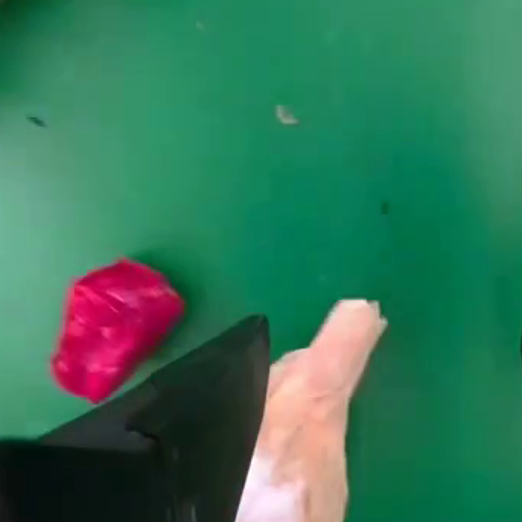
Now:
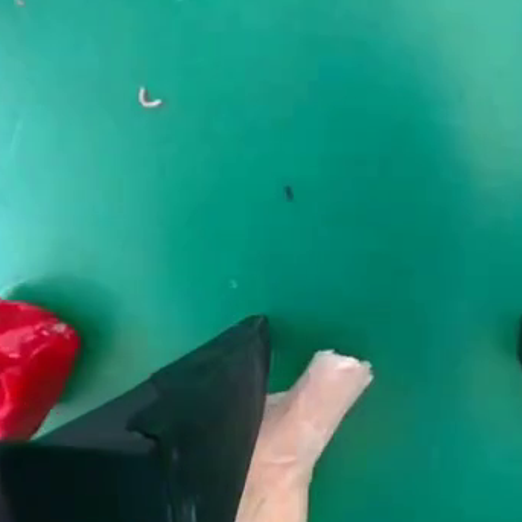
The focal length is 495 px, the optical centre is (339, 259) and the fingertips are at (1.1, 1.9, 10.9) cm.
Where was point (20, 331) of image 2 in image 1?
[139, 288]
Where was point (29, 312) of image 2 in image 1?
[148, 275]
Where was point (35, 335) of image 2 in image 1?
[150, 294]
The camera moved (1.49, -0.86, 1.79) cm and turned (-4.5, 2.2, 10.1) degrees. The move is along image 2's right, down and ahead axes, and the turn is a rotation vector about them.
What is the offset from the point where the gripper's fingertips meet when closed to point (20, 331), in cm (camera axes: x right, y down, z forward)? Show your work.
Match in image 1: (139, 288)
Lens distortion: small
Corrected for the turn = (139, 288) rotated by (4.5, -2.2, -10.1) degrees = (122, 286)
Disparity in x = 122 − 20 = 102 px
Pixels from centre = 122 − 339 = -217 px
Depth = (focal length × move right − pixels from centre × move ahead) ÷ disparity = (495 × 1.49 − (-217) × 1.79) ÷ 102 = (737.55 − (-388.43)) ÷ 102 = 1125.98 ÷ 102 = 11.0 cm
Right of the camera = (x − centre x) × depth ÷ focal length = (20 − 339) × 11.0 ÷ 495 = -7.1 cm
Down from the camera = (y − centre y) × depth ÷ focal length = (331 − 259) × 11.0 ÷ 495 = 1.6 cm
Offset = (right, down, depth) − fingertips = (-7.1, 1.6, 11.0) − (1.1, 1.9, 10.9) = (-8.2, -0.3, 0.1) cm
Between the fingers? no
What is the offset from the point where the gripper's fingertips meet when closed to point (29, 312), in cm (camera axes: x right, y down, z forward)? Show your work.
Match in image 1: (148, 275)
Lens distortion: small
Corrected for the turn = (148, 275) rotated by (4.5, -2.2, -10.1) degrees = (129, 272)
Disparity in x = 129 − 29 = 100 px
Pixels from centre = 129 − 339 = -210 px
Depth = (focal length × move right − pixels from centre × move ahead) ÷ disparity = (495 × 1.49 − (-210) × 1.79) ÷ 100 = (737.55 − (-375.9)) ÷ 100 = 1113.45 ÷ 100 = 11.1 cm
Right of the camera = (x − centre x) × depth ÷ focal length = (29 − 339) × 11.1 ÷ 495 = -7.0 cm
Down from the camera = (y − centre y) × depth ÷ focal length = (312 − 259) × 11.1 ÷ 495 = 1.2 cm
Offset = (right, down, depth) − fingertips = (-7.0, 1.2, 11.1) − (1.1, 1.9, 10.9) = (-8.1, -0.7, 0.2) cm
Between the fingers? no
